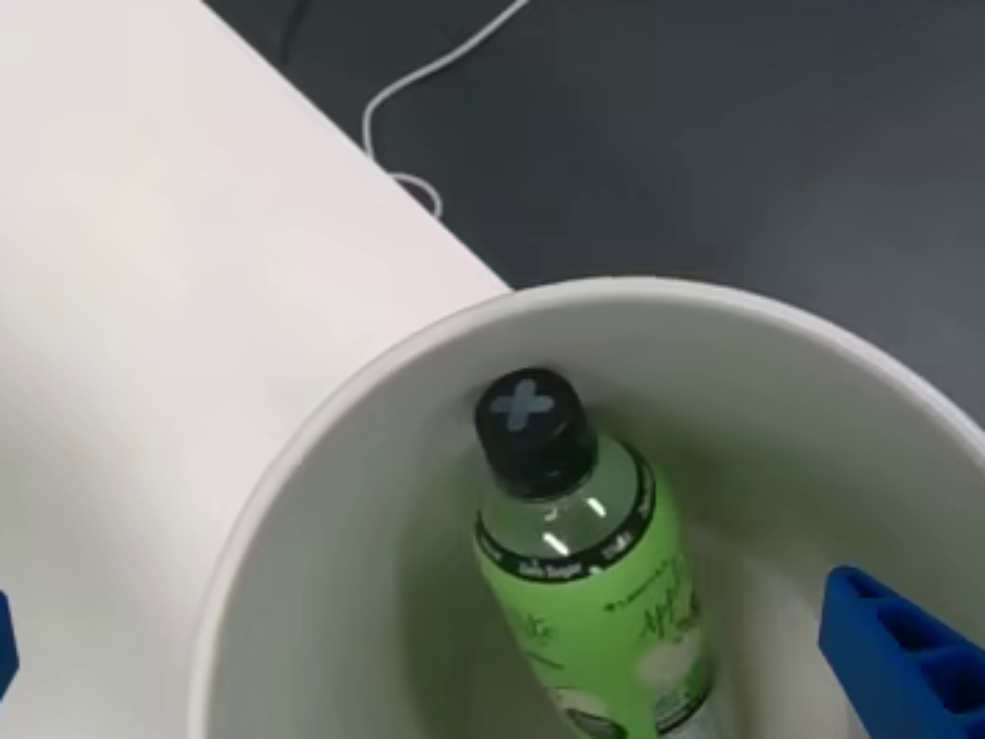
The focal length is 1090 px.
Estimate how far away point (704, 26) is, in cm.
137.4
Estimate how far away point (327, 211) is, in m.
0.569
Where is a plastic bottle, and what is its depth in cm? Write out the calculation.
Position in the image: (590, 590)
Edge pixels: (511, 635), (685, 548)
Apparent size = sqrt((685 - 511)**2 + (635 - 548)**2) = 195 px
Actual size ~ 5.9 cm
Depth = focal length * actual size / apparent size = 1090 * 5.9 / 195 = 33.0 cm
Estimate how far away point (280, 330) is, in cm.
55.2
